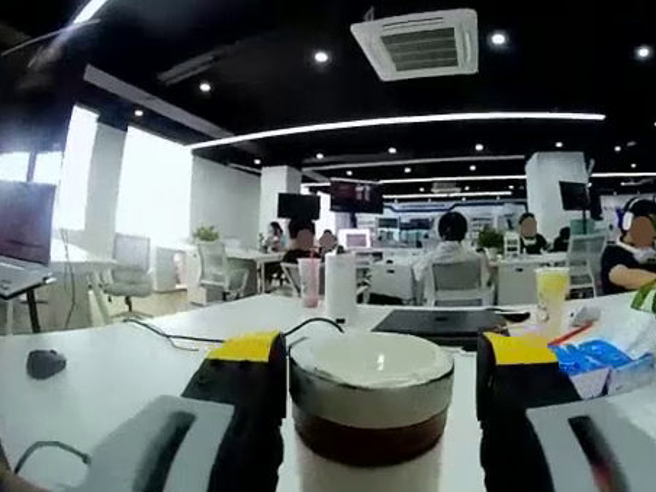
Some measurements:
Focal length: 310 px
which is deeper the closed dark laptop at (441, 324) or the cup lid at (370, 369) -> the closed dark laptop
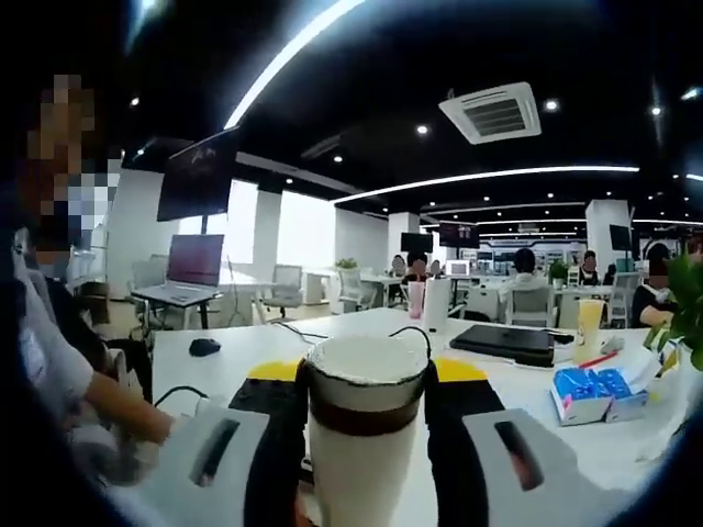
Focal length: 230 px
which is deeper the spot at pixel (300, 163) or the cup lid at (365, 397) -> the spot at pixel (300, 163)
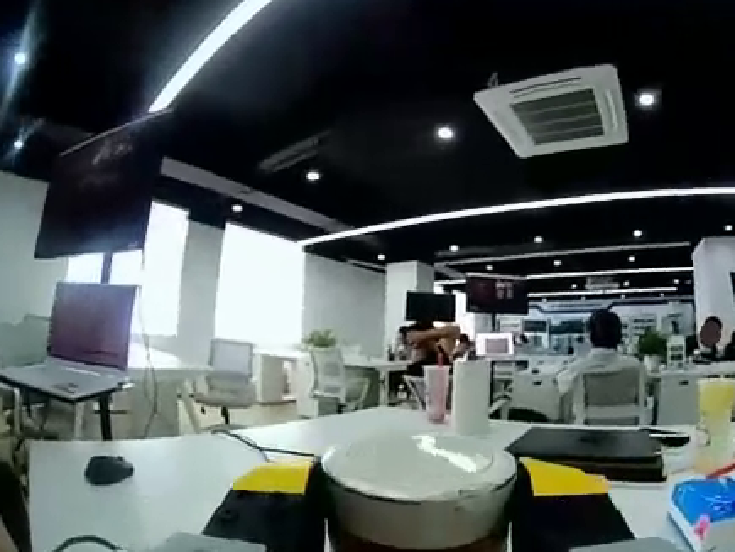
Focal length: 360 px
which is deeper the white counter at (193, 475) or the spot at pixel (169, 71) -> the spot at pixel (169, 71)
